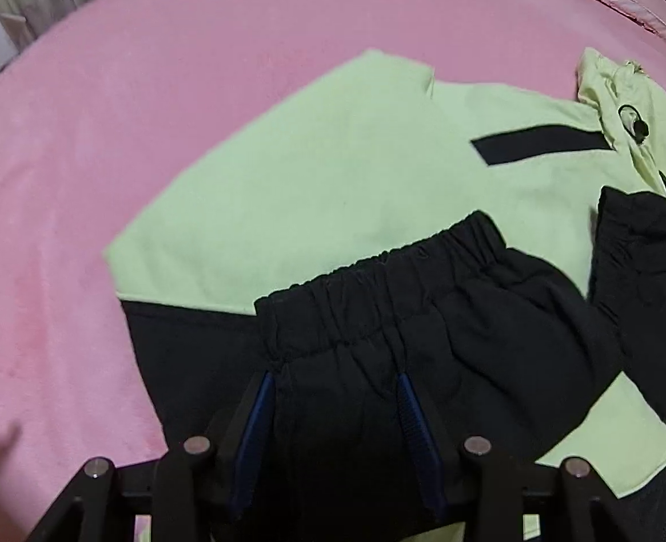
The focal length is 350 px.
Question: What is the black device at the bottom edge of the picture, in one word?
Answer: Gripper

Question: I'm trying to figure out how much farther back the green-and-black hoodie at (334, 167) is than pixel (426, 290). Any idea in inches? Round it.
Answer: ~2 inches

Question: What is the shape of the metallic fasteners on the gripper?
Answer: The metallic fasteners on the gripper are round.

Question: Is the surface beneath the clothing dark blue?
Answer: No, the surface beneath the clothing is pink.

